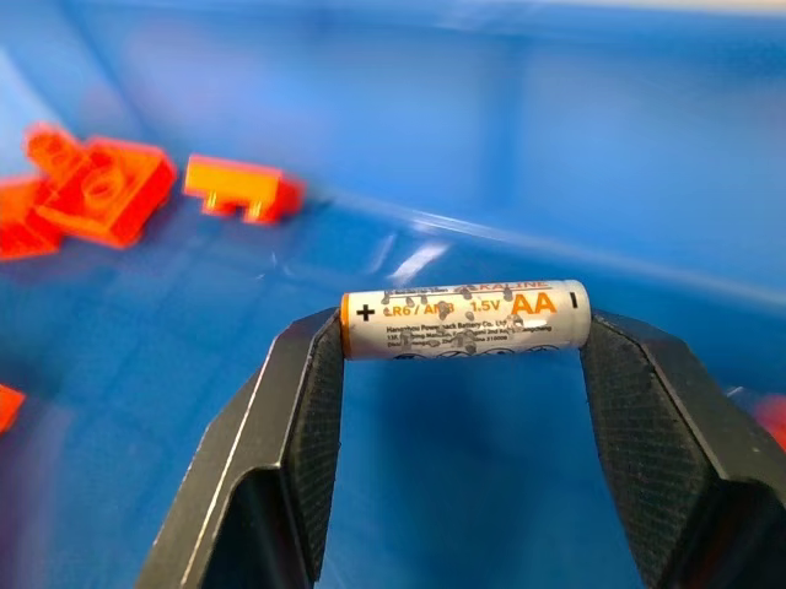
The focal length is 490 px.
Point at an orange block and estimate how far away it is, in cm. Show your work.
Position in the image: (230, 184)
Edge pixels: (184, 182), (302, 202)
Apparent size = √((302 − 184)² + (202 − 182)²) = 120 px
True size ≈ 4.0 cm
Distance = focal length × true size ÷ apparent size = 490 × 4.0 ÷ 120 = 16.3 cm
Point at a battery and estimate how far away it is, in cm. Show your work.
Position in the image: (506, 318)
Edge pixels: (342, 327), (590, 313)
Apparent size = √((590 − 342)² + (327 − 313)²) = 248 px
True size ≈ 4.8 cm
Distance = focal length × true size ÷ apparent size = 490 × 4.8 ÷ 248 = 9.5 cm
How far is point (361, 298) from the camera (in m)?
0.098
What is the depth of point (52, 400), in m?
0.140
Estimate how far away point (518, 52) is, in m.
0.094
